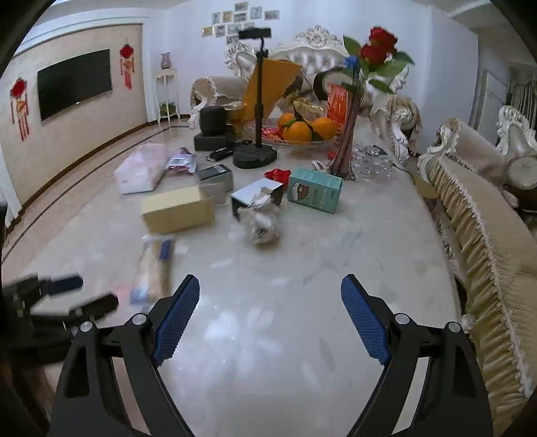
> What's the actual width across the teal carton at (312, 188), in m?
0.087 m
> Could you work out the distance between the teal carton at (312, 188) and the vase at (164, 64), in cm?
369.3 cm
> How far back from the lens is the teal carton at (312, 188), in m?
0.331 m
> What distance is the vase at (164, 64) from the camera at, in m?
2.309 m
